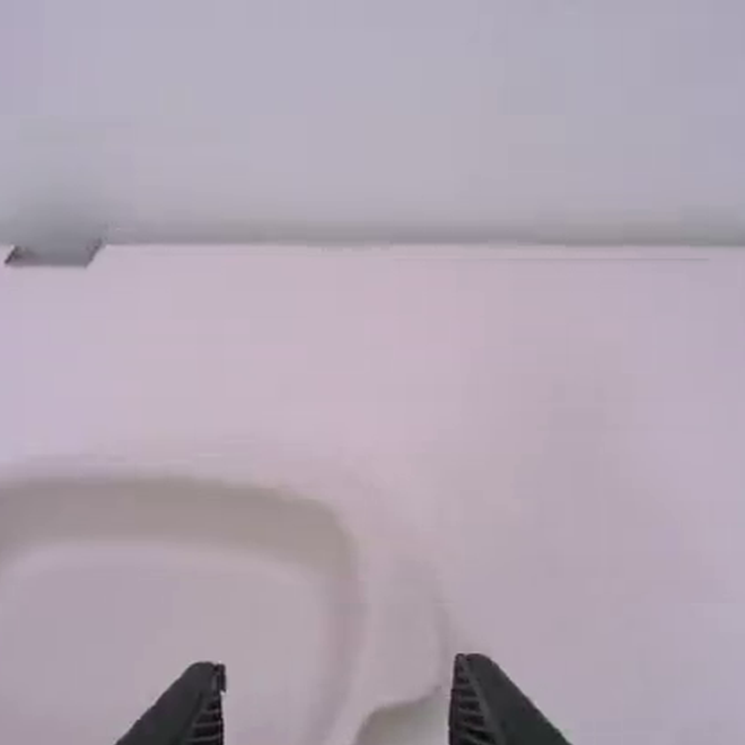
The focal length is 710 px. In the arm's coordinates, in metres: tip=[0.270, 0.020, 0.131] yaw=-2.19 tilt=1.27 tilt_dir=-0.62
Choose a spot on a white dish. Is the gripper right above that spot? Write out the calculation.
White dish: at (26, 618)
Spot straight below the gripper: below the image
Offset right in the image ≈ -0.137 m
Offset up in the image ≈ 0.120 m
Image right, in the arm's axes = (cos(yaw), sin(yaw)) = (cos(-2.19), sin(-2.19)) = (-0.580, -0.814)
Image up, in the arm's axes = (-sin(yaw), cos(yaw)) = (0.814, -0.580)
Move = offset right · image right + offset up · image up = -0.137 · (-0.580, -0.814) + 0.120 · (0.814, -0.580) = (0.177, 0.042) m
Target = tip + move = (0.270, 0.020) + (0.177, 0.042) = (0.447, 0.062) m
Distance to move = √(0.177² + 0.042²) = 0.182 m
Lined up (within 0.02 m)? 0.182 ≥ 0.02, so no
